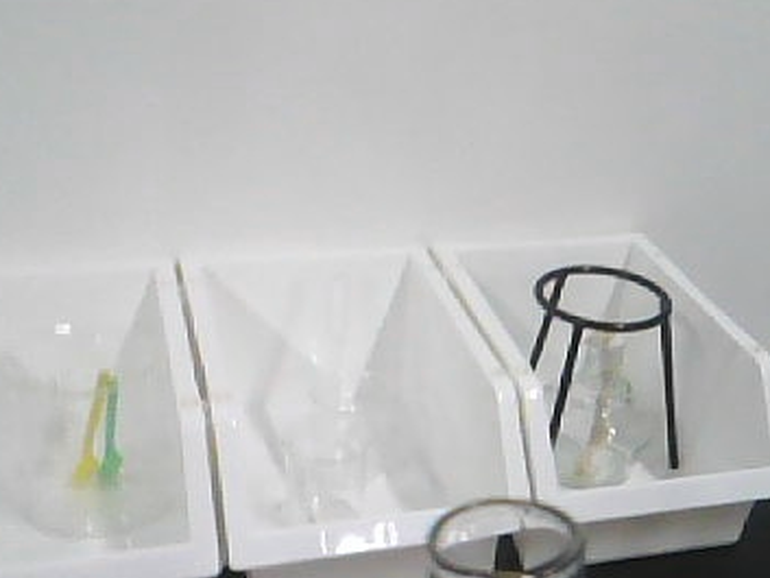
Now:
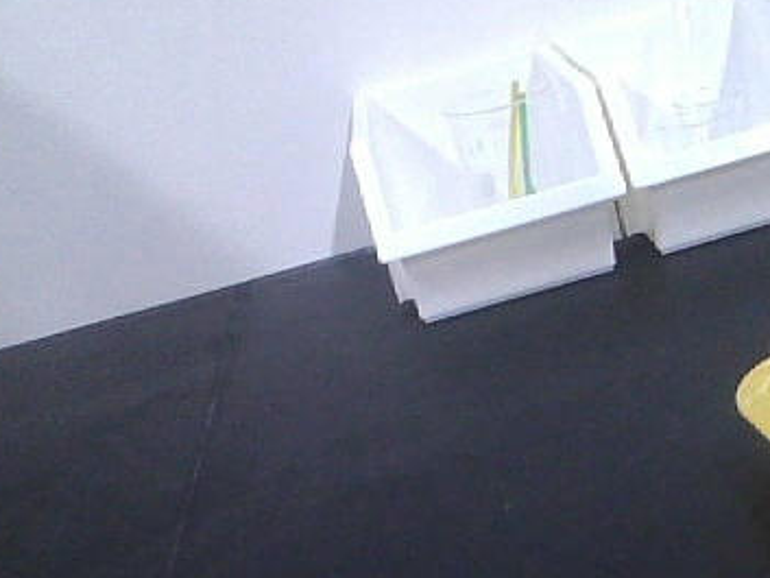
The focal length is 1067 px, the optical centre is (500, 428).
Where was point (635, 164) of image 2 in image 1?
[237, 540]
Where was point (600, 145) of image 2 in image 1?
[198, 502]
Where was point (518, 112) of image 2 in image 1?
[105, 397]
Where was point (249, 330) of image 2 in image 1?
out of view
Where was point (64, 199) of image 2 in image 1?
out of view
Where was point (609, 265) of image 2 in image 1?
out of view
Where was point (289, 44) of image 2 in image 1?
out of view
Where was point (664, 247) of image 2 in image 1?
out of view
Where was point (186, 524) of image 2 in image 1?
out of view
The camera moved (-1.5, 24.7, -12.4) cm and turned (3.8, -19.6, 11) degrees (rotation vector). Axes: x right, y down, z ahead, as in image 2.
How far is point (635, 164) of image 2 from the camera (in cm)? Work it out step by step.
Same point in image 1: (237, 540)
Lens distortion: small
Corrected for the turn = (237, 540) rotated by (-3.8, 19.6, -11) degrees = (637, 622)
Parallax in y = 622 − 164 = 458 px
Pixels from centre = 622 − 428 = 194 px
Depth = (focal length × move down − pixels from centre × move ahead) / parallax = (1067 × 24.7 − 194 × (-12.4)) / 458 = (26354.9 − (-2405.6)) / 458 = 28760.5 / 458 = 62.8 cm
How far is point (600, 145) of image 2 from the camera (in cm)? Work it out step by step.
Same point in image 1: (198, 502)
Lens distortion: small
Corrected for the turn = (198, 502) rotated by (-3.8, 19.6, -11) degrees = (594, 590)
Parallax in y = 590 − 145 = 445 px
Pixels from centre = 590 − 428 = 162 px
Depth = (focal length × move down − pixels from centre × move ahead) / parallax = (1067 × 24.7 − 162 × (-12.4)) / 445 = (26354.9 − (-2008.8)) / 445 = 28363.7 / 445 = 63.7 cm
